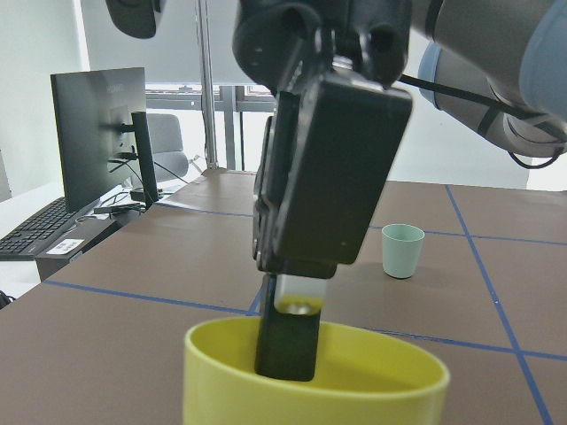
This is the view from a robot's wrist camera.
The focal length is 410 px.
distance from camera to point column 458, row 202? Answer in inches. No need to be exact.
46 in
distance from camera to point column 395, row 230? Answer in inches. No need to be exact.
32 in
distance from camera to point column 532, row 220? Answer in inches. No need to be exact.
41 in
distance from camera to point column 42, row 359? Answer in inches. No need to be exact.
22 in
